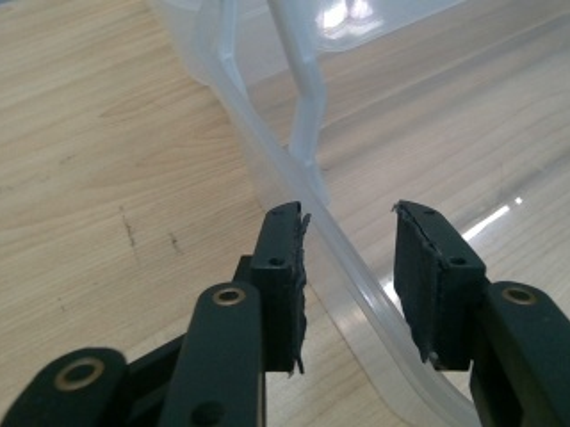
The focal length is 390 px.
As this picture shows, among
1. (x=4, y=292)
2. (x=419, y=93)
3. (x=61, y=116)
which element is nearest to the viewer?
(x=4, y=292)

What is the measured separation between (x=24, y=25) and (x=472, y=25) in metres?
0.391

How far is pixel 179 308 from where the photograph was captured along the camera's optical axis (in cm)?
20.3

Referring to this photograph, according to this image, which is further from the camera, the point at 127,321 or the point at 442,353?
the point at 127,321

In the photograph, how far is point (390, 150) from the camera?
0.792ft

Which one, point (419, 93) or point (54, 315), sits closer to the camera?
point (54, 315)

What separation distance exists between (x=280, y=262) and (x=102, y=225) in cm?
18.9

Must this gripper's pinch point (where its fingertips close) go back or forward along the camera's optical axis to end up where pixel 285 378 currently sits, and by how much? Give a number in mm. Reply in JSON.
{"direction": "forward", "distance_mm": 65}

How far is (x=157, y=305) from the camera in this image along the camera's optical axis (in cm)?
20.5

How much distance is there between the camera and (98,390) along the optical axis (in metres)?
0.055

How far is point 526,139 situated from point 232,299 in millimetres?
238

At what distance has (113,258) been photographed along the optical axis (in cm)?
22.2

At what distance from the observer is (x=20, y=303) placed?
0.214m

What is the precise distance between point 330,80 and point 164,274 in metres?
0.177

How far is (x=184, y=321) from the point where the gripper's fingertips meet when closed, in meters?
0.119

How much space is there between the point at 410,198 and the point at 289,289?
16.3 cm

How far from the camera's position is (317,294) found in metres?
0.196

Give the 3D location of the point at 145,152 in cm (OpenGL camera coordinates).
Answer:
(-9.3, 4.1, -26.4)

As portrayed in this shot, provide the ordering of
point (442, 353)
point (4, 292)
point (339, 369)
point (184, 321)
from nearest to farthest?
1. point (442, 353)
2. point (339, 369)
3. point (184, 321)
4. point (4, 292)

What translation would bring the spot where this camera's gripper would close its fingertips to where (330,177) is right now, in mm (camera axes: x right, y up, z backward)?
(11, 30, -123)

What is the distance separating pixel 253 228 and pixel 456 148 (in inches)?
5.35

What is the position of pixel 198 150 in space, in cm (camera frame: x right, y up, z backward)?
(-5.6, 4.2, -25.9)

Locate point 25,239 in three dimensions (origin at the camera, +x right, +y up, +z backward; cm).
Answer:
(-15.2, -1.5, -23.6)

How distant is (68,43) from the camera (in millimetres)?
339

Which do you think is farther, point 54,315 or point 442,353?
point 54,315

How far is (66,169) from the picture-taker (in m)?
0.262

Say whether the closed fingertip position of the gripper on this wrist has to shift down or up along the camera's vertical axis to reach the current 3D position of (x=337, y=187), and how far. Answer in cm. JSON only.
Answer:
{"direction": "up", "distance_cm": 2.3}
